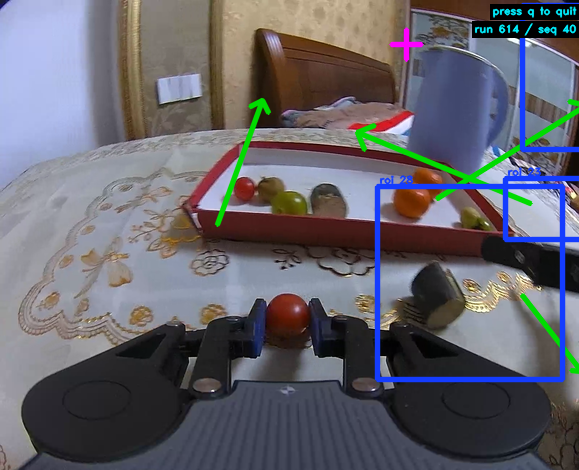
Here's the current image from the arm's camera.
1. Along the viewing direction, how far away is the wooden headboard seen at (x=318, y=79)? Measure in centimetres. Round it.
130 cm.
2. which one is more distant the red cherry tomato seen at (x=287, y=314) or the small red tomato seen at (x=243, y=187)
The small red tomato.
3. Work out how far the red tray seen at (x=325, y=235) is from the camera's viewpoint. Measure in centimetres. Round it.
22 cm.
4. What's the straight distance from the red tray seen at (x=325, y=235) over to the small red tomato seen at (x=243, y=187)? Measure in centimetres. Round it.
11 cm.
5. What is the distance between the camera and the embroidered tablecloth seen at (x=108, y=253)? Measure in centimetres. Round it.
21 cm.
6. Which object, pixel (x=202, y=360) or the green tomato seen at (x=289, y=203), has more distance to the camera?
The green tomato seen at (x=289, y=203).
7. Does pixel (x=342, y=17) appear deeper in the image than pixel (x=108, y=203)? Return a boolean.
True
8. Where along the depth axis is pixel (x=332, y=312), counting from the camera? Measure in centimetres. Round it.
18 cm.
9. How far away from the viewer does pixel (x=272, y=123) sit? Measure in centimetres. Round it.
115 cm.
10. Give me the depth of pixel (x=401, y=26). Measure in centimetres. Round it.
204 cm.
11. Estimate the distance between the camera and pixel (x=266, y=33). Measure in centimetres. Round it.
96 cm.
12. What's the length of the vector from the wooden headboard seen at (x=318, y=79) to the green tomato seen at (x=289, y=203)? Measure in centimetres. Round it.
137 cm.
